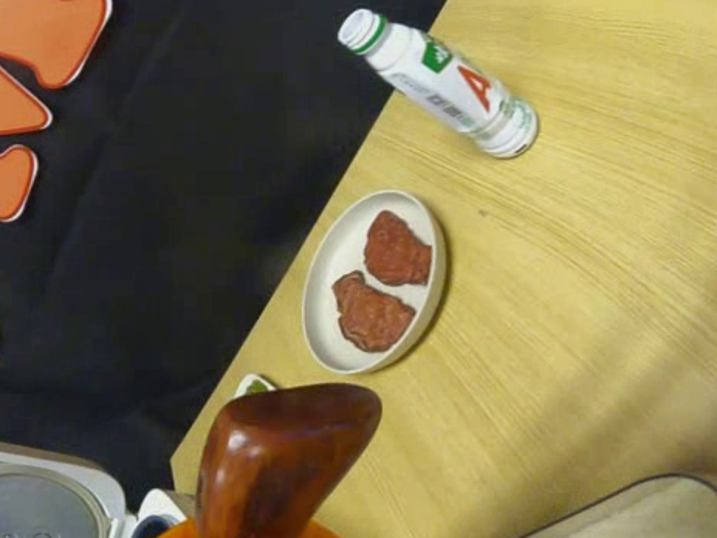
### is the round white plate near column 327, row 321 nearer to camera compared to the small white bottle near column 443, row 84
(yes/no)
No.

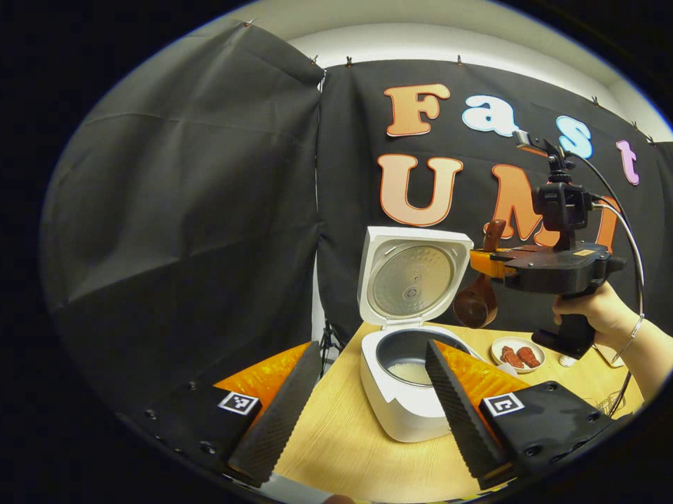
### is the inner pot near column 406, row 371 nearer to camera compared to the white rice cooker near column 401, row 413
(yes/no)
No.

